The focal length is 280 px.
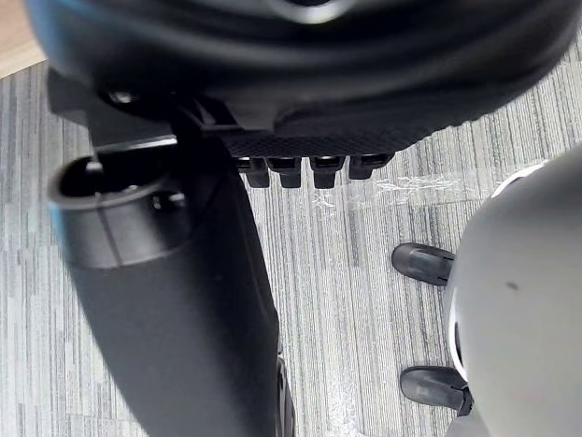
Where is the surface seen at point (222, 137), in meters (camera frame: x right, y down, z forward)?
(-0.016, -0.019, 0.067)

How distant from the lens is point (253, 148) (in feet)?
0.25

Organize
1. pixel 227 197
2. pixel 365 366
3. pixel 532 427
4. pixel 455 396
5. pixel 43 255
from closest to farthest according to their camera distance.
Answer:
pixel 227 197 → pixel 532 427 → pixel 455 396 → pixel 365 366 → pixel 43 255

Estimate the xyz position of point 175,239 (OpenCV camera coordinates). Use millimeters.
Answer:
(-20, 3, 48)

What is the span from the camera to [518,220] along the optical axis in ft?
0.38

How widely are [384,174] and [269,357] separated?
22.47 inches

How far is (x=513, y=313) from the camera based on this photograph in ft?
0.36

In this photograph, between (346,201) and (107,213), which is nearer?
(107,213)

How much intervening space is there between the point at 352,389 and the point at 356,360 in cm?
6.0

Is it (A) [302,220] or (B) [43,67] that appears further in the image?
(B) [43,67]

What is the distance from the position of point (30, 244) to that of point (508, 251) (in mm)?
1181

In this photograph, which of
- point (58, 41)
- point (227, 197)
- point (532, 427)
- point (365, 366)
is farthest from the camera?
point (365, 366)

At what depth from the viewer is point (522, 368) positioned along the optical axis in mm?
103

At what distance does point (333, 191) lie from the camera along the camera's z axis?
2.038 feet

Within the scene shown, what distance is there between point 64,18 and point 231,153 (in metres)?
0.04

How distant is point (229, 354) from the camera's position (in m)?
0.06

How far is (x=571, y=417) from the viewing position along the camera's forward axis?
8.4cm

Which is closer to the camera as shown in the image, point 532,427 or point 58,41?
point 58,41

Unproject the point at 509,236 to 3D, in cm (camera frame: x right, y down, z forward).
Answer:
(9.3, 0.7, 11.8)

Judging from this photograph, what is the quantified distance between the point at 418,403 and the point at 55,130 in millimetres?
1213

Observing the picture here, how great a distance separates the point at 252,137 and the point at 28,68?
1333mm

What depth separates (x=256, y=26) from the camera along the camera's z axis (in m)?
0.04

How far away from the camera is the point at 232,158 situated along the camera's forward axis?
0.07m
